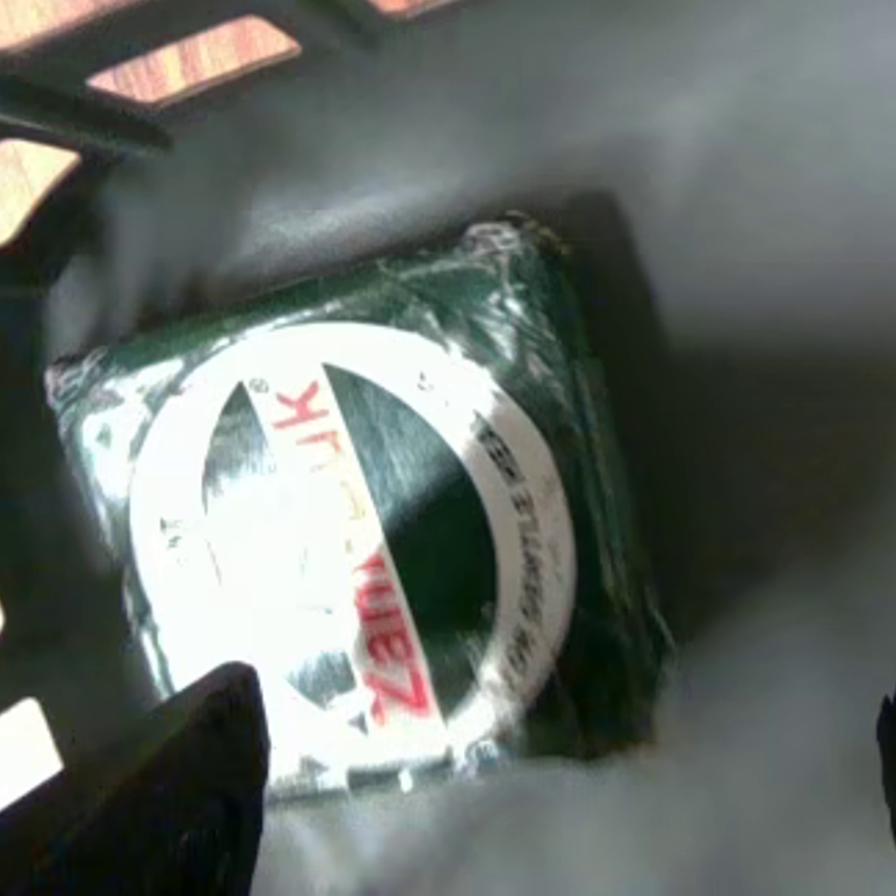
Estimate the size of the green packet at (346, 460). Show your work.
Real size ≈ 6.6 cm
Edges: (294, 285), (441, 775)
Size in the image = sqrt((441 - 294)^2 + (775 - 285)^2) = 512 px
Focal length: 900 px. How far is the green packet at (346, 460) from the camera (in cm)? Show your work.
Distance from the camera = focal length * real size / size in the image = 900 * 6.6 / 512 = 11.6 cm
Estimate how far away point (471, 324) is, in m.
0.111
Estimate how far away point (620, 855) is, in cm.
14.5
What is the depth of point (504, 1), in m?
0.124
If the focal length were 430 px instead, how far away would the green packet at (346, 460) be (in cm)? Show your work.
Distance from the camera = focal length * real size / size in the image = 430 * 6.6 / 512 = 5.5 cm
